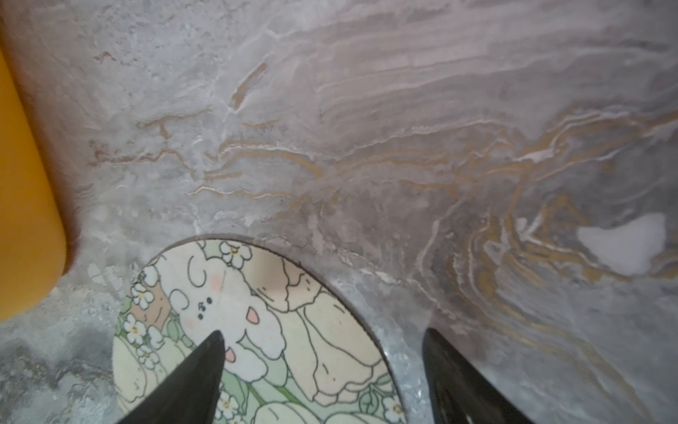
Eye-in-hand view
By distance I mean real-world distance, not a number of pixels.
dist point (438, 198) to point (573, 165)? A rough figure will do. about 4 cm
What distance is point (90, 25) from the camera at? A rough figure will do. about 13 cm
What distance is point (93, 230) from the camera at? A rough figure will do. about 15 cm
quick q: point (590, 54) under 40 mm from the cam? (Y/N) N
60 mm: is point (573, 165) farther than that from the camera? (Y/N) Y
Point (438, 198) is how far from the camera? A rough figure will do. about 9 cm
